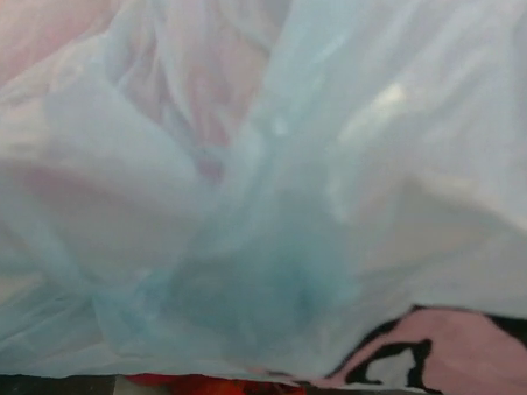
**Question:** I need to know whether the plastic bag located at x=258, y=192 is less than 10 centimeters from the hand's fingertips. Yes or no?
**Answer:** yes

